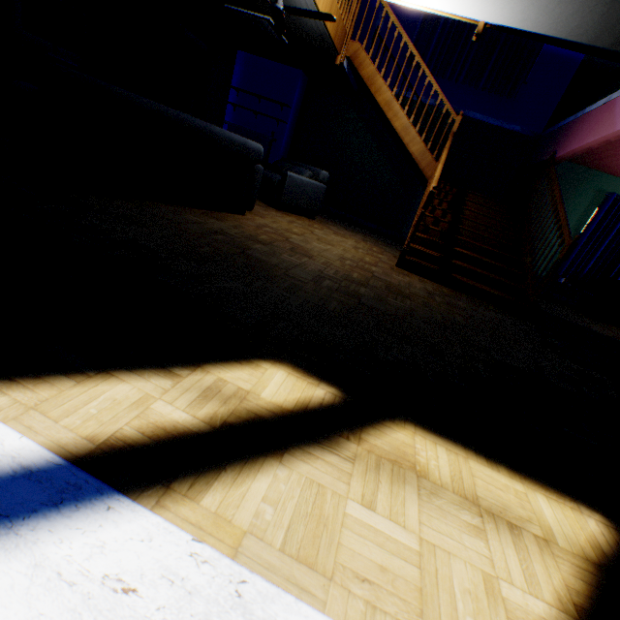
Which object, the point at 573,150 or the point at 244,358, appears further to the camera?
the point at 573,150

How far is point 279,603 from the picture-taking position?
2.37 ft

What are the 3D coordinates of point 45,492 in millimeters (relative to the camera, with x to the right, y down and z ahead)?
(-654, 451, 766)

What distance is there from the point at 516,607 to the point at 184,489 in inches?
40.0

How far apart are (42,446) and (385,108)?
26.2 feet

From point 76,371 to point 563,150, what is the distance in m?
8.37

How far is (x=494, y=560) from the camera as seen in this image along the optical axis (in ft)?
3.30

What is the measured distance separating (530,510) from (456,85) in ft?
32.7

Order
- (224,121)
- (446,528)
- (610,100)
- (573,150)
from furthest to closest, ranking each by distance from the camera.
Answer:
(224,121) → (573,150) → (610,100) → (446,528)

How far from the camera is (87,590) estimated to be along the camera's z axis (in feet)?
2.10

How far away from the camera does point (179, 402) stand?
1.16 m

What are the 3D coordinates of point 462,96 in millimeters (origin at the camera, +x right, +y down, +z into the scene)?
(3987, -5582, 8102)

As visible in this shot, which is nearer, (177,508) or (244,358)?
(177,508)

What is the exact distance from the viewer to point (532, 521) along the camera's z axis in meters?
1.20

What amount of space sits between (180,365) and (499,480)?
147cm

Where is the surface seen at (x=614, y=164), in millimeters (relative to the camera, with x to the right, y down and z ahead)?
(6822, -3265, 6941)

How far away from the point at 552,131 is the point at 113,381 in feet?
31.9

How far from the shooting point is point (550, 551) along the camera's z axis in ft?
3.63

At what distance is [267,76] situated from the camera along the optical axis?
8711mm

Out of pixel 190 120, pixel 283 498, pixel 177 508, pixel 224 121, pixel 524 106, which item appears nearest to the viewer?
pixel 177 508

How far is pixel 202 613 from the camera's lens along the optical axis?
0.67m

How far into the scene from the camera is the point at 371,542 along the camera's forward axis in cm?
93

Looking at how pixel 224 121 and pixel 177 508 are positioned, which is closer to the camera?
pixel 177 508
